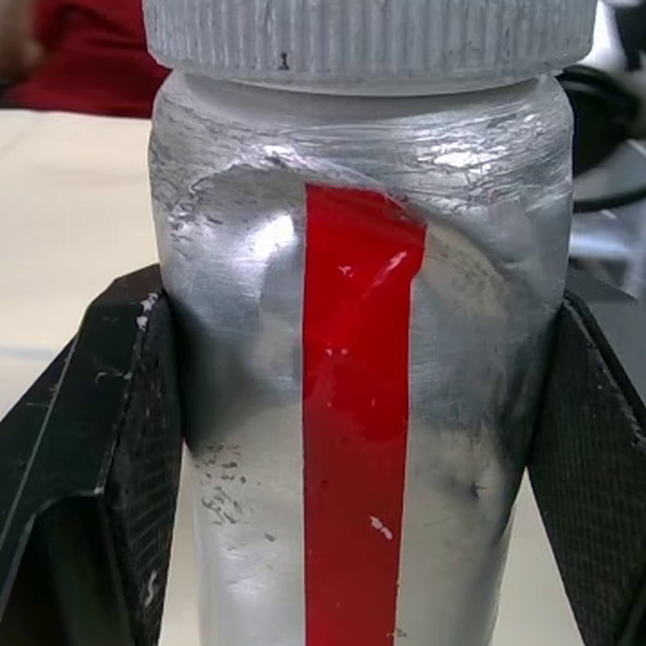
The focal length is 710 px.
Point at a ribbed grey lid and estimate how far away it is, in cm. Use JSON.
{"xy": [369, 15], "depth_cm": 6.1}
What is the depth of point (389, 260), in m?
0.069
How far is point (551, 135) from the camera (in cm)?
7.2
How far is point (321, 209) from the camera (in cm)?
6.9
